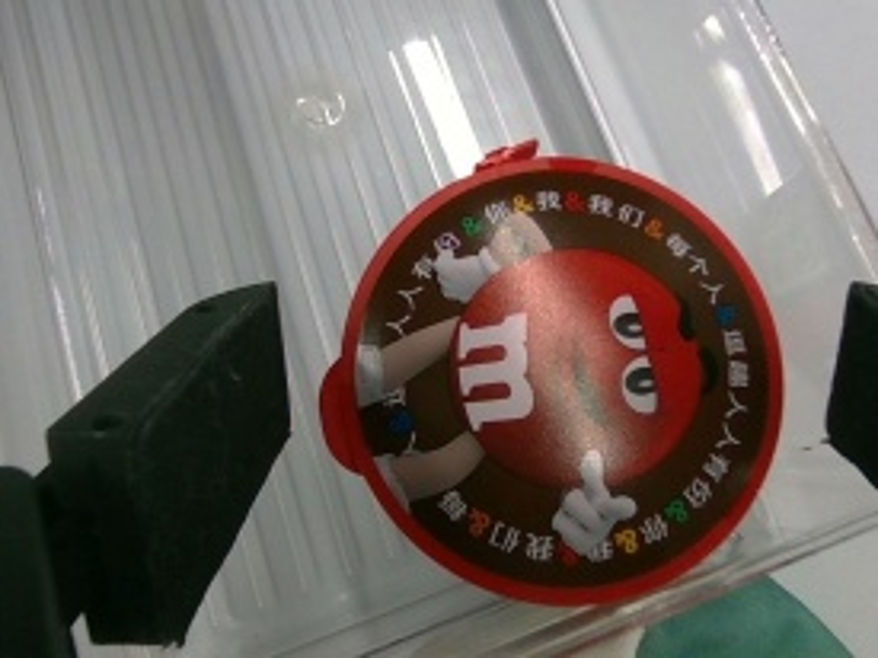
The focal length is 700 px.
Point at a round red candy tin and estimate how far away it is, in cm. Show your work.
Position in the image: (550, 404)
Opposite edges: (403, 222), (721, 541)
Size in the image = √((721 - 403)² + (541 - 222)²) = 450 px
Physical size ≈ 6.3 cm
Distance from the camera = focal length · physical size / size in the image = 700 · 6.3 / 450 = 9.8 cm
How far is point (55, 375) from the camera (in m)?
0.168
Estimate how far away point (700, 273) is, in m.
0.103
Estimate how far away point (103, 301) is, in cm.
17.3
